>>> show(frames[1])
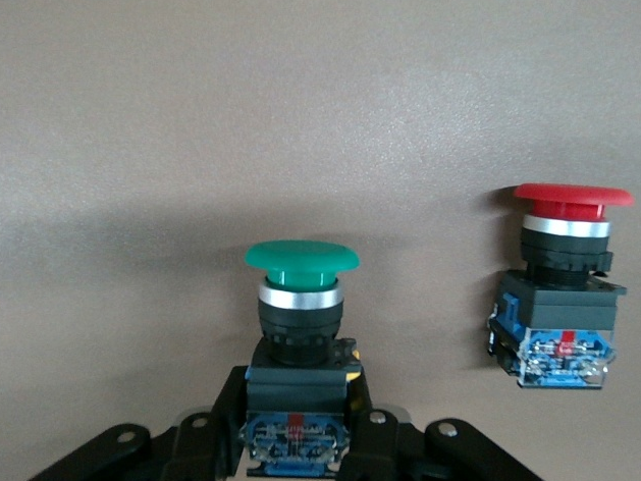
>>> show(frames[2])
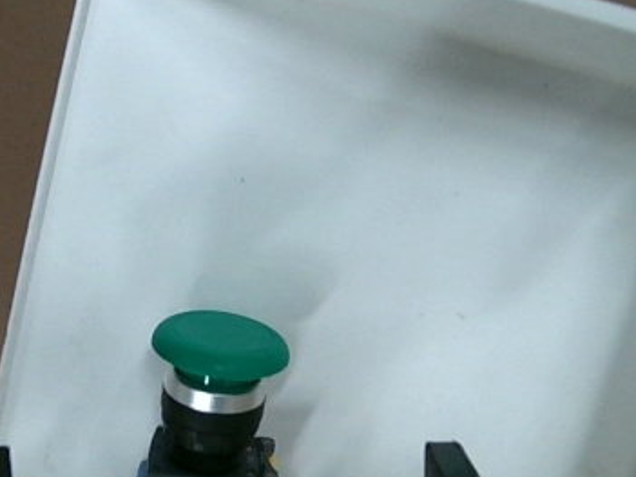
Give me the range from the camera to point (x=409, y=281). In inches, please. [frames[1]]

6.7in.

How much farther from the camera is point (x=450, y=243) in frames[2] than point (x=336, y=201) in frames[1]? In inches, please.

2.2in.

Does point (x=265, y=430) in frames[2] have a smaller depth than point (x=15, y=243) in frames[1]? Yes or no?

No.

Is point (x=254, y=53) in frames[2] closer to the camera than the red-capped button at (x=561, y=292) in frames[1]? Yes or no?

No.

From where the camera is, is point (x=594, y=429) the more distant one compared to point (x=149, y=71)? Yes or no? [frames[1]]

Yes.

